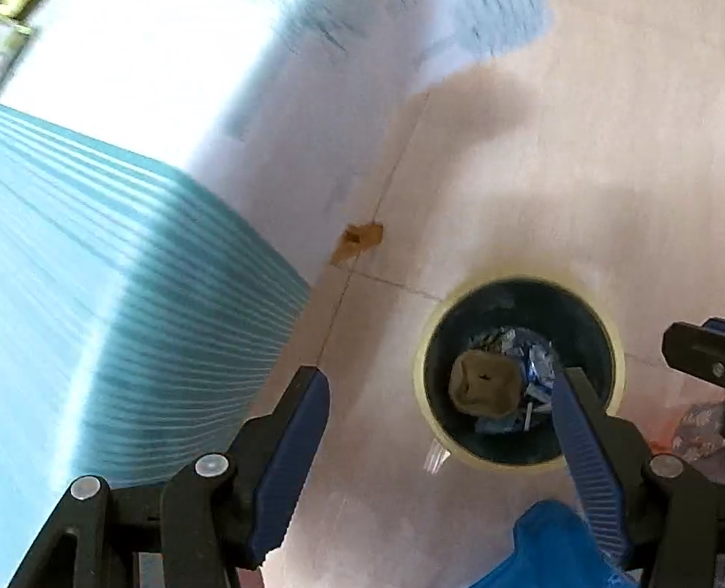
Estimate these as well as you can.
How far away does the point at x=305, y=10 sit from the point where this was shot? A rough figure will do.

approximately 0.17 metres

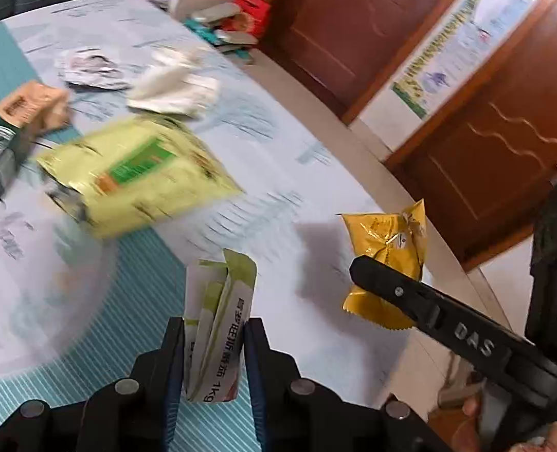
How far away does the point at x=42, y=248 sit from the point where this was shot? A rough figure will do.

approximately 0.19 metres

